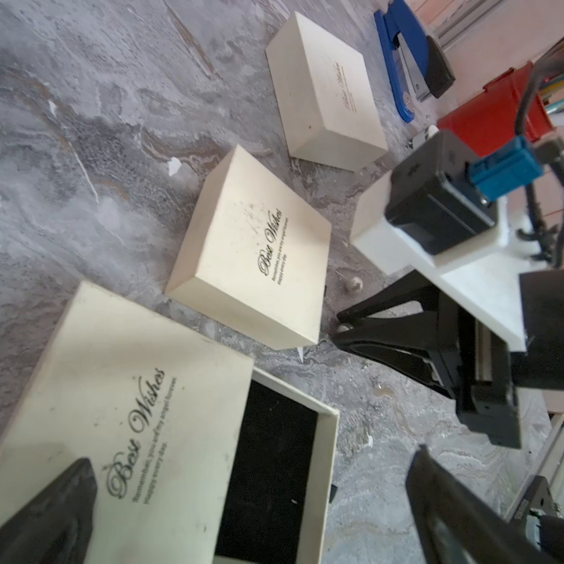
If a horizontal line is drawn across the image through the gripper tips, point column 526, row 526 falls below it.
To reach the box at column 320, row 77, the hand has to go right.
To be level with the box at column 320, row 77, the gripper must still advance 8.4 in.
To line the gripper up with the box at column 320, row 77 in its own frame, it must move 4.5 in up.
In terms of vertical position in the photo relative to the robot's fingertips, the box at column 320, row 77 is further up.
